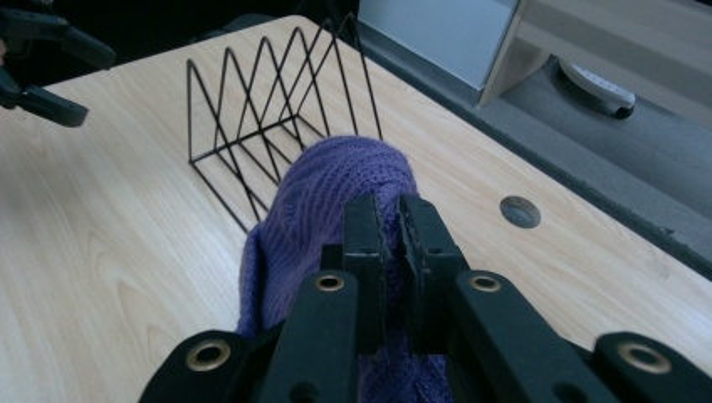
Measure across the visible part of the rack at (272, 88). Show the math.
Real size ≈ 27.0 cm
Opposite edges: (188, 153), (373, 99)
Size in pixels = √((373 − 188)² + (153 − 99)²) = 193 px
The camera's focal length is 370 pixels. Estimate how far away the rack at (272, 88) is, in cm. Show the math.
Depth = focal length × real size / size in pixels = 370 × 27.0 / 193 = 51.8 cm
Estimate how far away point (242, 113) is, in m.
0.479
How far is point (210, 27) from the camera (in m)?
1.651
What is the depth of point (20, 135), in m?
0.437
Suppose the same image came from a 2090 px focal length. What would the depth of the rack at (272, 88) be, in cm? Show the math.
Depth = focal length × real size / size in pixels = 2090 × 27.0 / 193 = 292.4 cm
